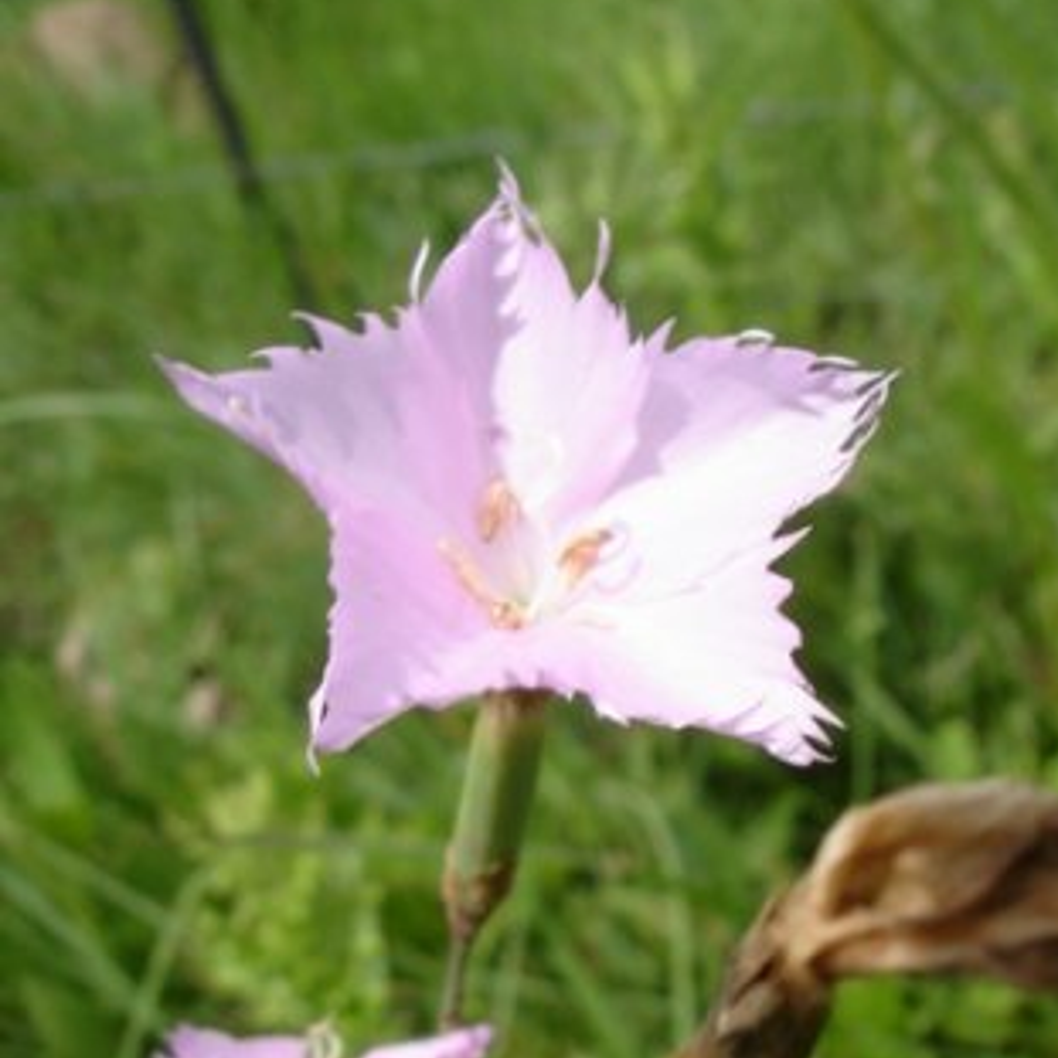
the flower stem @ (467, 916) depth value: 18.7 centimeters
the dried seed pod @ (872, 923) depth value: 16.9 centimeters
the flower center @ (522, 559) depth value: 18.1 centimeters
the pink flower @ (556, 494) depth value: 18.2 centimeters
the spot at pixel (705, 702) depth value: 16.7 centimeters
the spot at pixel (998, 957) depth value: 17.0 centimeters
